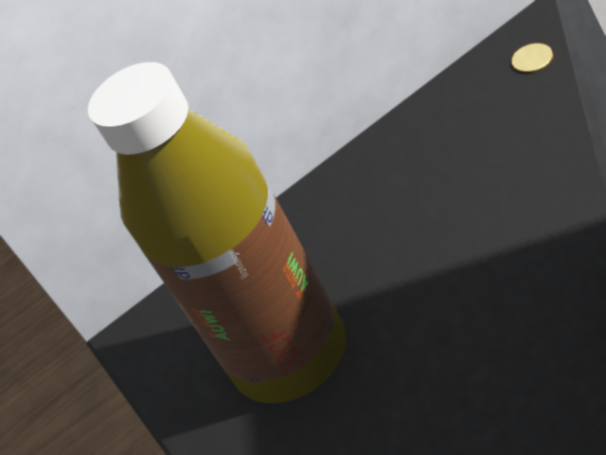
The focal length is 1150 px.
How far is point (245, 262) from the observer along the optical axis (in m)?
0.404

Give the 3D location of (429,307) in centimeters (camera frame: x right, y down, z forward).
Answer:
(5.1, 3.2, 46.2)

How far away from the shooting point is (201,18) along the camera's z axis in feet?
2.774

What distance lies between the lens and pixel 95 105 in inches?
14.93

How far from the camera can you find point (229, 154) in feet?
1.289

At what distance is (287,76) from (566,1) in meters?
0.584

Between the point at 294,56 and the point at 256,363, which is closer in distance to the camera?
the point at 256,363

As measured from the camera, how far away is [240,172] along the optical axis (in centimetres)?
39.3

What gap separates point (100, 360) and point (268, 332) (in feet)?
0.376

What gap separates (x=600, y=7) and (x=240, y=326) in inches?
7.59

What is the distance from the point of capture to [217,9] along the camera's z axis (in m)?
0.849

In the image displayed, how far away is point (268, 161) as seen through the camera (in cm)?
94.3

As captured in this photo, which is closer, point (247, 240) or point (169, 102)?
point (169, 102)

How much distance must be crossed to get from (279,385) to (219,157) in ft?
0.347

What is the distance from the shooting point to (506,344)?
437mm

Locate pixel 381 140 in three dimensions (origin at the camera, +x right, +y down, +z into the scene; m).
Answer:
(0.037, -0.041, 0.540)

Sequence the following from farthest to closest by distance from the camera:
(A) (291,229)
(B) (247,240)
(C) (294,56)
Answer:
(C) (294,56) → (A) (291,229) → (B) (247,240)
